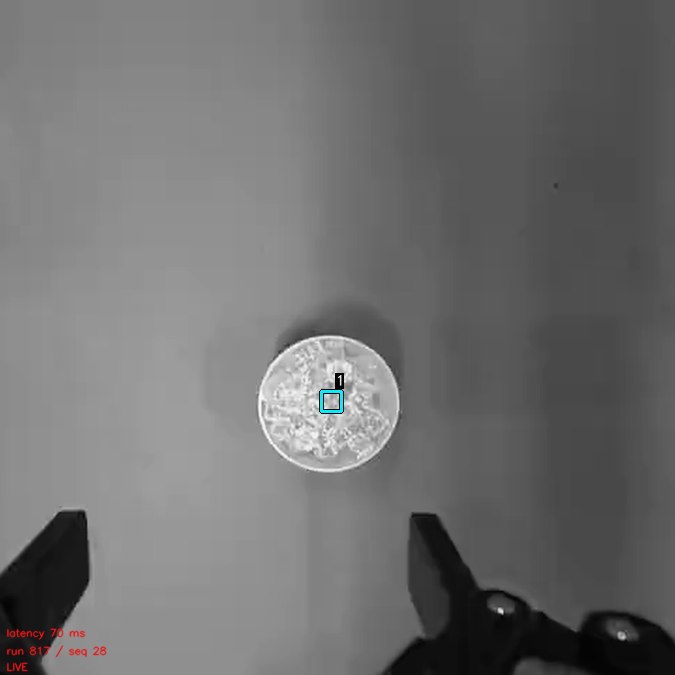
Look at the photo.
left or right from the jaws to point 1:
right
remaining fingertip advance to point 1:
37.5 cm
